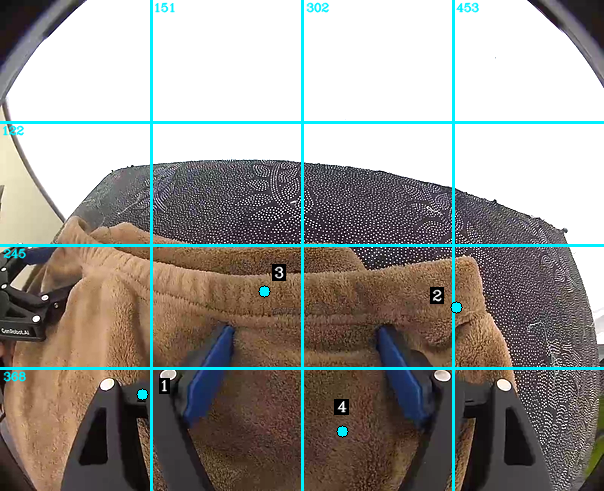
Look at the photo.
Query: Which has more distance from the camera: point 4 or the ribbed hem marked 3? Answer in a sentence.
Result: The ribbed hem marked 3 is farther.
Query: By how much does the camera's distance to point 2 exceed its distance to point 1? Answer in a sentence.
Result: Depth difference is 31 millimeters.
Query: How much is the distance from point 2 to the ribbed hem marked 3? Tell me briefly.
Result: ~91 millimeters
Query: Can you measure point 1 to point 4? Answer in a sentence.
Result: That's roughly 77 millimeters.
